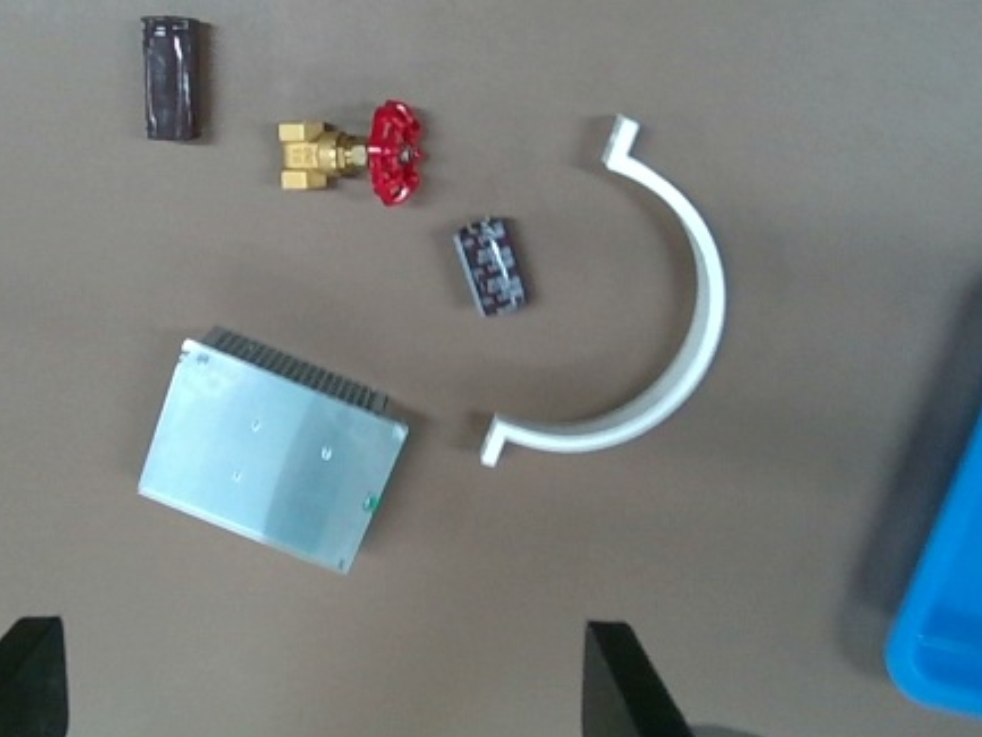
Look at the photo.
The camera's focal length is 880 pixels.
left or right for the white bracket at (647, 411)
Right.
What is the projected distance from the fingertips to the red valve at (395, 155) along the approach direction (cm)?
Approx. 27.9 centimeters.
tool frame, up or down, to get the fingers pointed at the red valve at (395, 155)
Shift up.
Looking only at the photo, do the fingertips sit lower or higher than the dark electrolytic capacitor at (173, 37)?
In the photo, the fingertips appear lower than the dark electrolytic capacitor at (173, 37).
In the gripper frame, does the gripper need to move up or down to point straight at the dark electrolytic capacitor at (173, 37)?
Move up.
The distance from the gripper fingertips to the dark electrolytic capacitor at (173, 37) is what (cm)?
approx 36.5 centimeters
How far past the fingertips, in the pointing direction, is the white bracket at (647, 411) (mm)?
Estimated 310 millimeters.
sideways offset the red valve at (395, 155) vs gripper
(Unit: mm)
About 18 millimeters to the right, I think.
